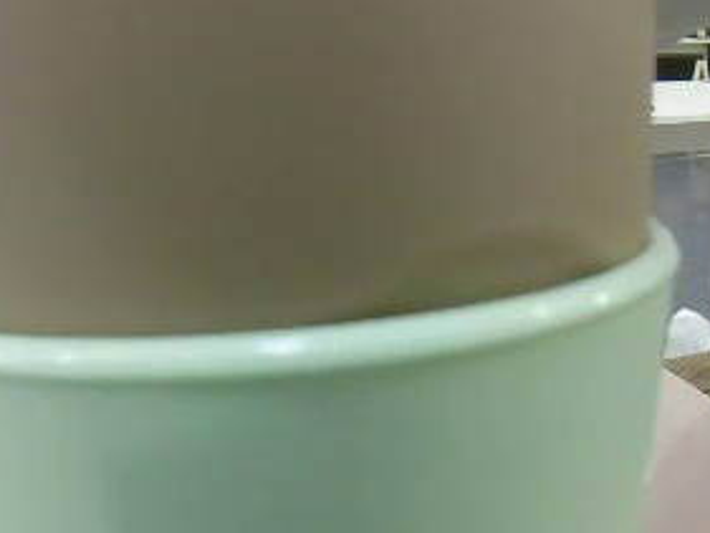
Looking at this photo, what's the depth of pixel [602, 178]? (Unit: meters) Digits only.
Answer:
0.068
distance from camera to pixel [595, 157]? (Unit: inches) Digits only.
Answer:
2.6
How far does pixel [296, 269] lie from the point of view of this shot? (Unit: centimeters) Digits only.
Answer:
5.9
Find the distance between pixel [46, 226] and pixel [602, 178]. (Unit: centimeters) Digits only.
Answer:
4.1
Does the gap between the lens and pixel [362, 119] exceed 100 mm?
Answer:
nope
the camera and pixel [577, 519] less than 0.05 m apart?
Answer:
nope
